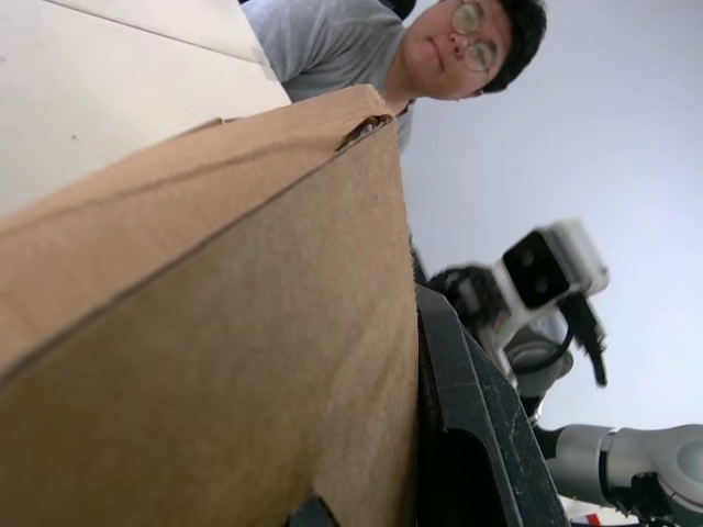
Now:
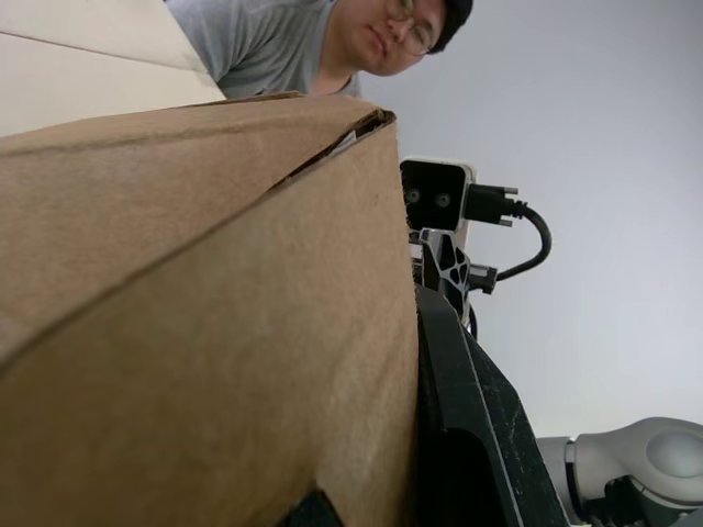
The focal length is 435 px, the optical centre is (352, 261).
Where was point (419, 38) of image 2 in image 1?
[480, 57]
